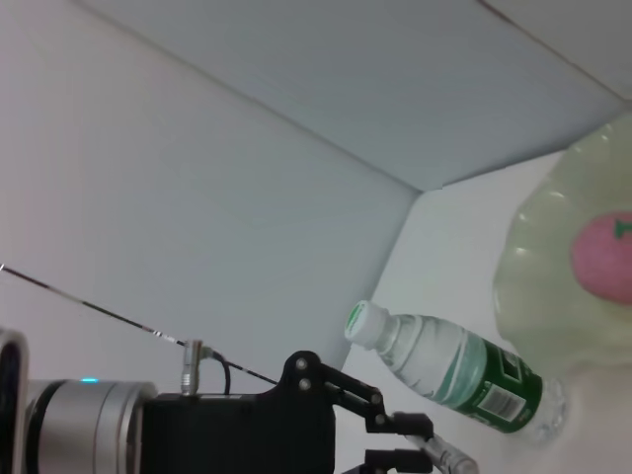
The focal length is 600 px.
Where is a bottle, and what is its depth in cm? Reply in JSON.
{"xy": [448, 364], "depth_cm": 43.0}
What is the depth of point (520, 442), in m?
0.485
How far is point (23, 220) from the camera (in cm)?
78.0
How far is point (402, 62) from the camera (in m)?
0.624
